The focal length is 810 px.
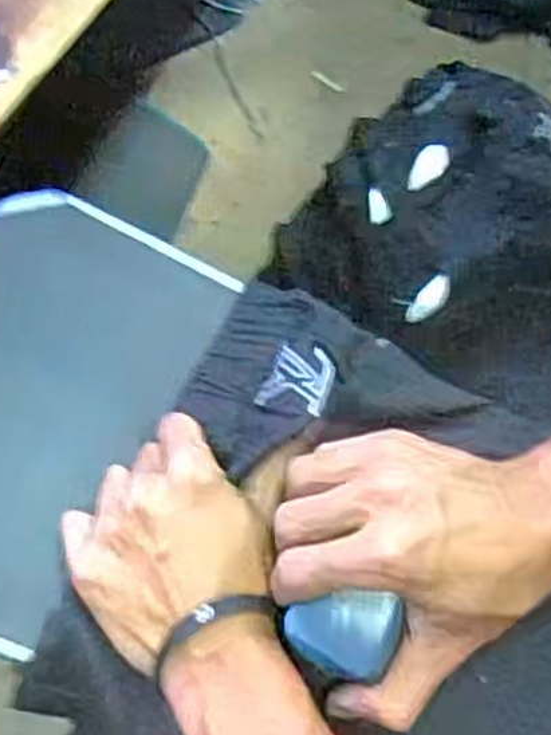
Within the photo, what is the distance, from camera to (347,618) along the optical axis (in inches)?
15.50

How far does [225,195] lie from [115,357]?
1036mm

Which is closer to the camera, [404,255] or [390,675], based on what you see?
[390,675]

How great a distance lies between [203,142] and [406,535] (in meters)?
1.250

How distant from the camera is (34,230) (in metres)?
0.498

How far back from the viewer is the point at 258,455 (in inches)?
17.25

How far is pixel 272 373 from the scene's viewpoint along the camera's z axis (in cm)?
45.2

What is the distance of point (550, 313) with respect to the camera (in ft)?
3.283

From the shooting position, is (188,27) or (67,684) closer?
(67,684)

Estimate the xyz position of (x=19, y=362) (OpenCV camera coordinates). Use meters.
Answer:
(-0.150, -0.003, 0.469)

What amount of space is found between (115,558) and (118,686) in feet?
0.195

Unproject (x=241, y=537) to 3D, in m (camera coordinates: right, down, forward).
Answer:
(-0.018, 0.076, 0.407)

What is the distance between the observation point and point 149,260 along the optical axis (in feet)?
1.649

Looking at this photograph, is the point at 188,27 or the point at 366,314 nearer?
the point at 366,314

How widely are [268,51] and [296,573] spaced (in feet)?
4.828

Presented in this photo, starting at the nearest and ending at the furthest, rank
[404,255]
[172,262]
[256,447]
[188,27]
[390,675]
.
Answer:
[390,675], [256,447], [172,262], [404,255], [188,27]

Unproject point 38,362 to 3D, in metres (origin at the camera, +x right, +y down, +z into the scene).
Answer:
(-0.139, -0.003, 0.471)

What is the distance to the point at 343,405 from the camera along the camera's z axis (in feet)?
1.507

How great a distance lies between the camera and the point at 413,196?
957 millimetres

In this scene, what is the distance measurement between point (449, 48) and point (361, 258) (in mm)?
914

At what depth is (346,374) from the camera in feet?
1.517

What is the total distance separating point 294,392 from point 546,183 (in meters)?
0.634

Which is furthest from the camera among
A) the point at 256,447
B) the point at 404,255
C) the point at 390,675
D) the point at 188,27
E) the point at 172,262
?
the point at 188,27
